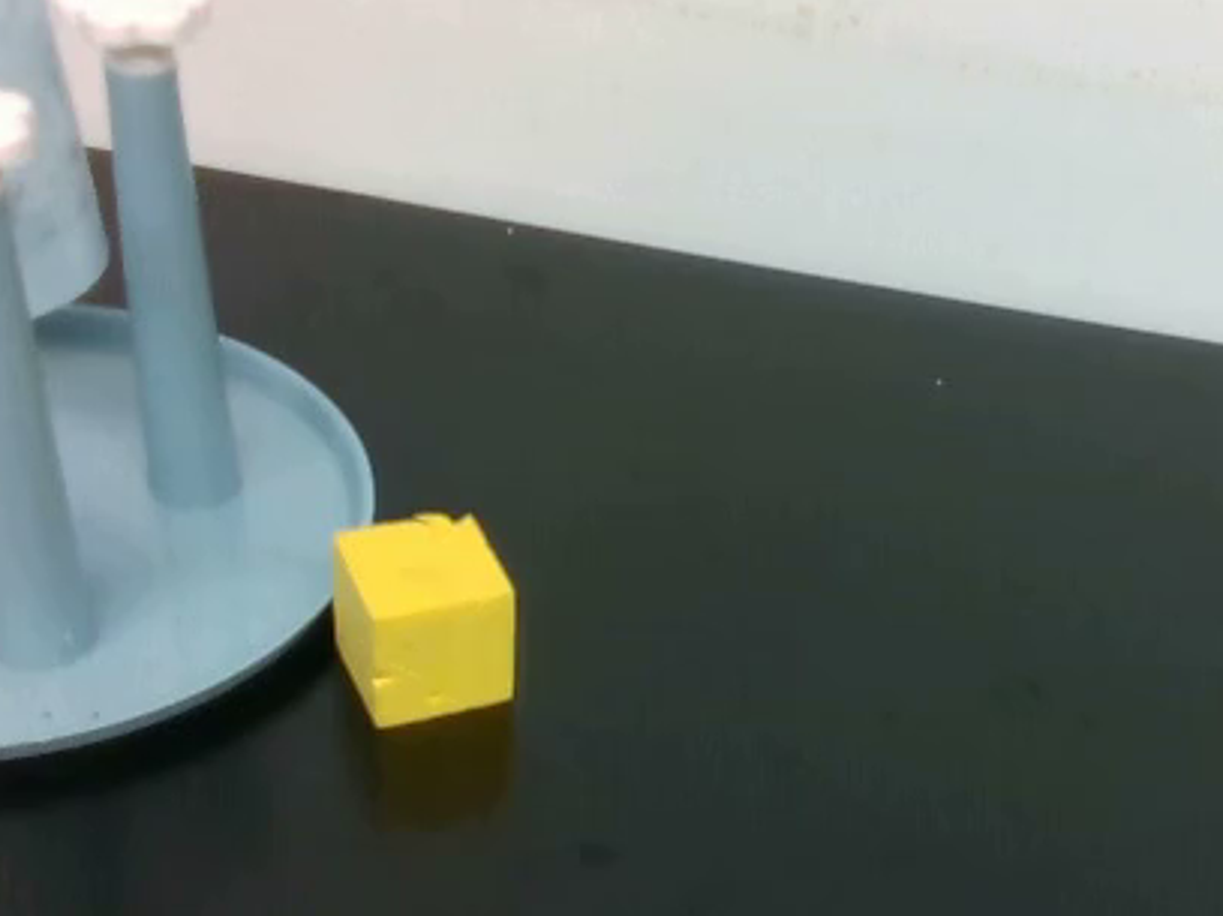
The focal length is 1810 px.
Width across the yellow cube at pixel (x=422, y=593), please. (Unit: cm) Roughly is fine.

4cm

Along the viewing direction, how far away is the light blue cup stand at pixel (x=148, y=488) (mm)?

412mm

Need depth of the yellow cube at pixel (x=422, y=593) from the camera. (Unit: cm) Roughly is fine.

37cm

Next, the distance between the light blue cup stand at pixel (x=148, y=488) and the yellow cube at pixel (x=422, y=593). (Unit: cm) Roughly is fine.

9cm

